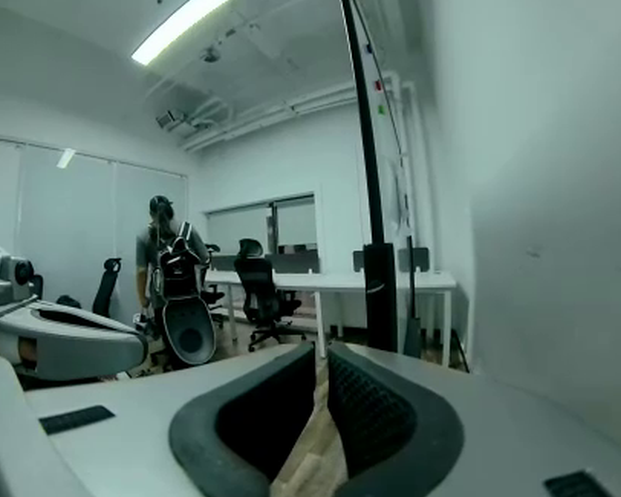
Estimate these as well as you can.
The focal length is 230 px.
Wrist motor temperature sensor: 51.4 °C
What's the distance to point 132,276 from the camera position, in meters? 2.71 m
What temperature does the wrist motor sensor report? 51.4 °C.
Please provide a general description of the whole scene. The photo shows an office-like room with pale walls, white desks and dark office chairs. A person stands on the left with their back to the camera, while pipes run along the upper part of the room and a bright light hangs overhead. Dark gripper jaws and pale surfaces occupy the foreground.
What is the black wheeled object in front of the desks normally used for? Sitting at a desk.
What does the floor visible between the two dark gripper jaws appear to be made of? The floor appears to be made of wood or a wood-look material.
